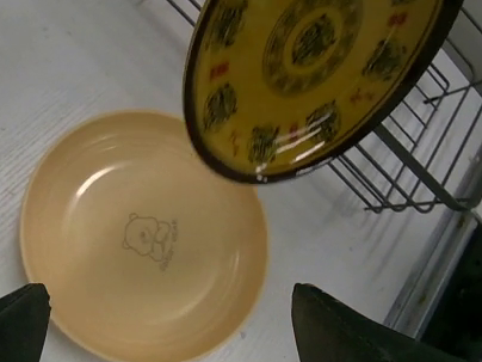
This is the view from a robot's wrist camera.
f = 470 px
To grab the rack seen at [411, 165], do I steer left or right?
right
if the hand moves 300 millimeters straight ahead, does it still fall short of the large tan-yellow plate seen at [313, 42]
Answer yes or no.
No.
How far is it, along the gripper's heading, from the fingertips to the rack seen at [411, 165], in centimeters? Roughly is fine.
19
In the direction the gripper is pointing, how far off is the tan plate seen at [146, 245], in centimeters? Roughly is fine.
15
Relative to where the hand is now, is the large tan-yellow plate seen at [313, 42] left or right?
right
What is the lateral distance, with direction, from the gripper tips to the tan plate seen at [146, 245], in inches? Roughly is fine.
1 left
